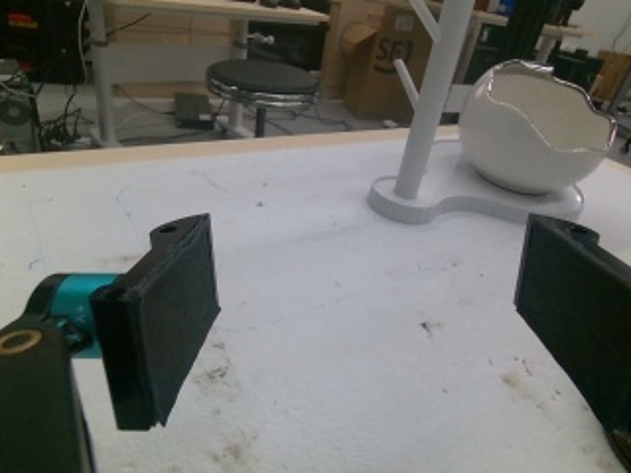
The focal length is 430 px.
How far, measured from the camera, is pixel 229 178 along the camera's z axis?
0.359 meters

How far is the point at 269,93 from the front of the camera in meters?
1.063

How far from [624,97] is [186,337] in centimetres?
445.2

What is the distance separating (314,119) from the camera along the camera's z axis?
2529mm

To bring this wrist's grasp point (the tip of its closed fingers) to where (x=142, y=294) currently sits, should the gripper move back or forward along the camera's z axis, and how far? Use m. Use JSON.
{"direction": "back", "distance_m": 0.046}

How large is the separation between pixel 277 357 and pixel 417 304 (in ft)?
0.316

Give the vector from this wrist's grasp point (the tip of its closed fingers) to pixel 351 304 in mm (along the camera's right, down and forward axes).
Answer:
(8, 32, 137)

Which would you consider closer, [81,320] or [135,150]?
[81,320]

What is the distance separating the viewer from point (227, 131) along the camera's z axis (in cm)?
206.5

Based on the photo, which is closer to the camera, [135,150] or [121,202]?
[121,202]

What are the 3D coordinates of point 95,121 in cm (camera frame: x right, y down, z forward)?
(-91.0, -47.8, 179.4)

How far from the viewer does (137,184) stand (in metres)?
0.329

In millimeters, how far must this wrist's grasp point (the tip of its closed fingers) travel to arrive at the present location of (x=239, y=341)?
121

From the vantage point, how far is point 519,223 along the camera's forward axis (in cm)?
37.5

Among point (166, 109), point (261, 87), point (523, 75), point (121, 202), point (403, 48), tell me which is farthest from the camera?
point (403, 48)

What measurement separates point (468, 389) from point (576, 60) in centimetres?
396.9

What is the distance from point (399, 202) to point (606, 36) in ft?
14.183

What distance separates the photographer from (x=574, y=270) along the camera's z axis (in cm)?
8.2

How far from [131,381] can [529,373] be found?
21.9 centimetres

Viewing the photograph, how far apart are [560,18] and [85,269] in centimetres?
342.4

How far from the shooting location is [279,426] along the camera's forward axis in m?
0.178

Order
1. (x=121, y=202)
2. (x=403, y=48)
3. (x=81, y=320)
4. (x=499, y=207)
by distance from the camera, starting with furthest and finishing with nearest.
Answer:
1. (x=403, y=48)
2. (x=499, y=207)
3. (x=121, y=202)
4. (x=81, y=320)

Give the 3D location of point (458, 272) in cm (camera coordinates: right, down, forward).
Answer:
(9.9, 2.5, 29.4)

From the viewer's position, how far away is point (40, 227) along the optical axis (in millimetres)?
266

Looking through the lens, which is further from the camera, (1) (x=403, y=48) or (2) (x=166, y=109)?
(1) (x=403, y=48)

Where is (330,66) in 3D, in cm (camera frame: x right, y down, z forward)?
(9.8, -111.8, 280.0)

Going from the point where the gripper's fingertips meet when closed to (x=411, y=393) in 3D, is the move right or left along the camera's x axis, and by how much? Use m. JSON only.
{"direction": "right", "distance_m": 0.032}
